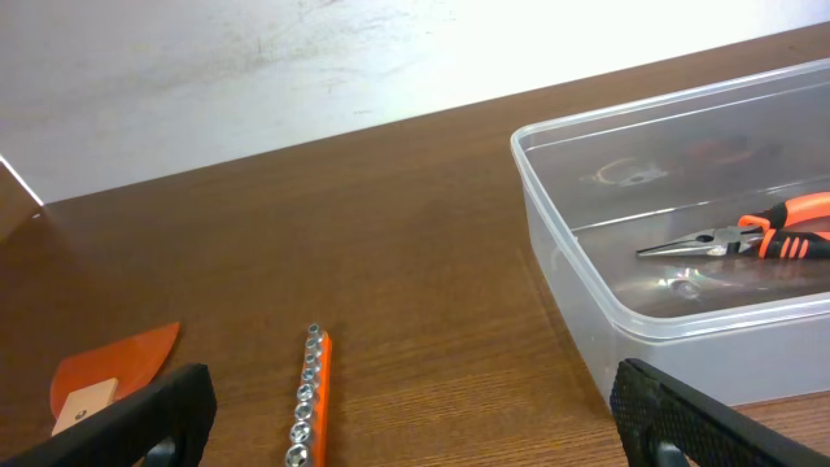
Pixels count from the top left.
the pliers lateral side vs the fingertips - right
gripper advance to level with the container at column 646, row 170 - 24 centimeters
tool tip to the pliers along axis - 19 centimeters
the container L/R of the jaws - right
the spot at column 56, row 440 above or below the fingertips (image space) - below
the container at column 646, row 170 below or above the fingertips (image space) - above
